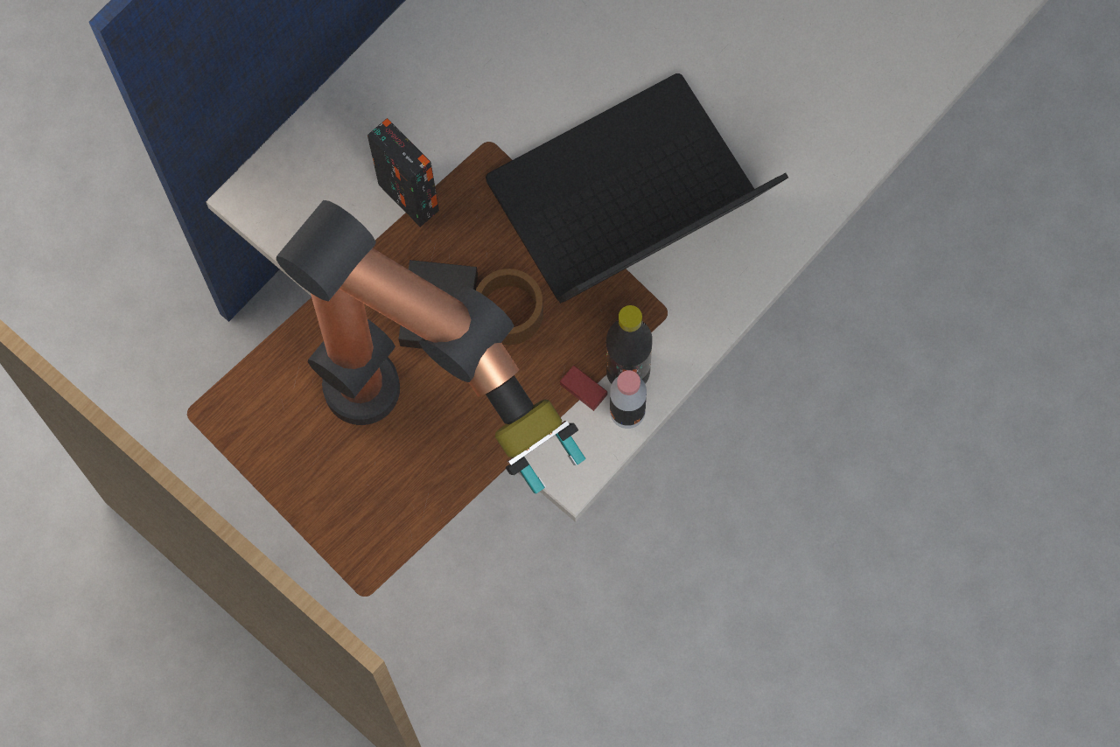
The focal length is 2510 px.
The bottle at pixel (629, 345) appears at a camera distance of 10.7 feet.
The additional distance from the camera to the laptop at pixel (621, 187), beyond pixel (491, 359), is 1.6 feet.
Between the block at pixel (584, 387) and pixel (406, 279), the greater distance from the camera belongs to the block at pixel (584, 387).
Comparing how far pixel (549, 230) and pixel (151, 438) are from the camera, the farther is pixel (151, 438).
